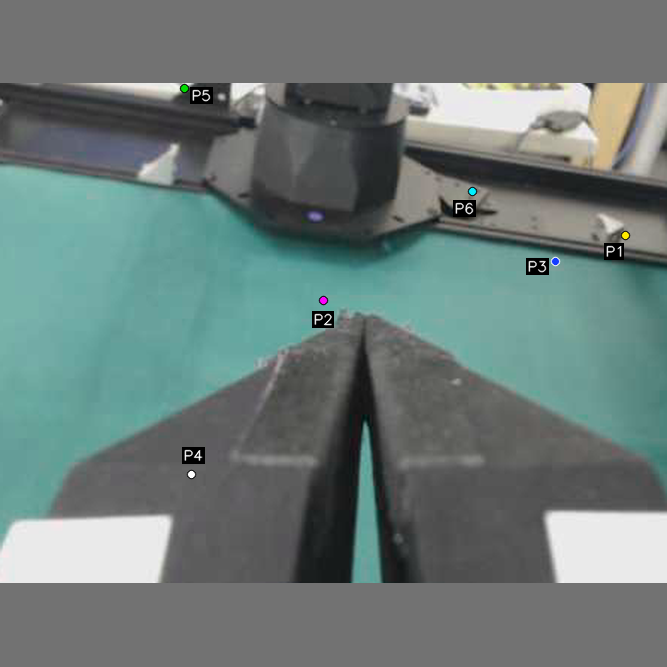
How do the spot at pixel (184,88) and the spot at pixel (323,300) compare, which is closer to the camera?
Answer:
the spot at pixel (323,300)
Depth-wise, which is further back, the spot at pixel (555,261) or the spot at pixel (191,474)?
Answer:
the spot at pixel (555,261)
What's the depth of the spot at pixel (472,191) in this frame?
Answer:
roughly 0.87 m
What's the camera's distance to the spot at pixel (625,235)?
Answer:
roughly 0.86 m
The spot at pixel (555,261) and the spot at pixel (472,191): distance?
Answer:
roughly 0.11 m
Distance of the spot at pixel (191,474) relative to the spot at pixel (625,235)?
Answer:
roughly 0.83 m
